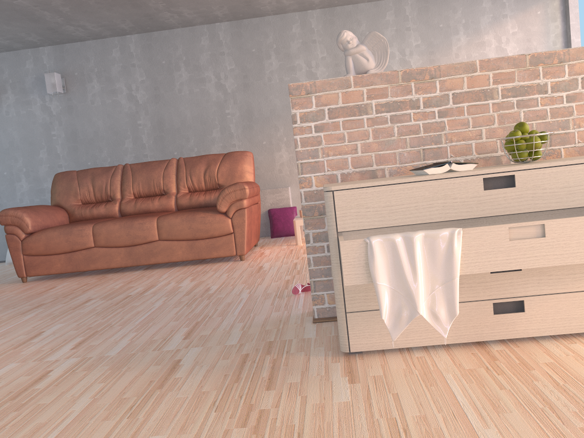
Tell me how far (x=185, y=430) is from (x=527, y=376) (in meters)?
1.00

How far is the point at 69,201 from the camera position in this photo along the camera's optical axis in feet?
16.3

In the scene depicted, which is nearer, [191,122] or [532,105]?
[532,105]

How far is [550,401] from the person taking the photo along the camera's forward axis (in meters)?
1.33

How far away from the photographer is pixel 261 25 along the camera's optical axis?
18.8 ft

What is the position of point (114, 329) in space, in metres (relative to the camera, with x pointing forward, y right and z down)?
(2.52, -0.88, 0.55)

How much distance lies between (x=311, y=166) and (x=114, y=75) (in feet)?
14.8

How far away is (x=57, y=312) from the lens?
10.1ft

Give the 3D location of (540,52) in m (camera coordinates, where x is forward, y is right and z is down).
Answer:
(2.09, 1.03, -0.69)

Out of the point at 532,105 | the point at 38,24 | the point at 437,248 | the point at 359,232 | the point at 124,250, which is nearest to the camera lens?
the point at 437,248

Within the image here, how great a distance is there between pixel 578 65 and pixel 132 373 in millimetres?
2156

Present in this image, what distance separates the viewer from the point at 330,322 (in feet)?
7.36

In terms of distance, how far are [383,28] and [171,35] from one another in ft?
7.90

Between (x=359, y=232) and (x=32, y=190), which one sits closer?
(x=359, y=232)

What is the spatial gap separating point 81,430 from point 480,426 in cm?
110

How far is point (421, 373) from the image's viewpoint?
1.60 metres

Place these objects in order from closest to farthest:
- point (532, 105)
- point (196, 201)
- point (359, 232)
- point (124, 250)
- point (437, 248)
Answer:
point (437, 248)
point (359, 232)
point (532, 105)
point (124, 250)
point (196, 201)

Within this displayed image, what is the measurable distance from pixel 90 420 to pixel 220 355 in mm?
564

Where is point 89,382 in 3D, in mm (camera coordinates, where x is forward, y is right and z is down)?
(1845, -737, 596)

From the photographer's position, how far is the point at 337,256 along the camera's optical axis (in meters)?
1.77

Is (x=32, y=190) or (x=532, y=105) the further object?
(x=32, y=190)

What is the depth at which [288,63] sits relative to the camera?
18.8ft

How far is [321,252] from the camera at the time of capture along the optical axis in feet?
7.32
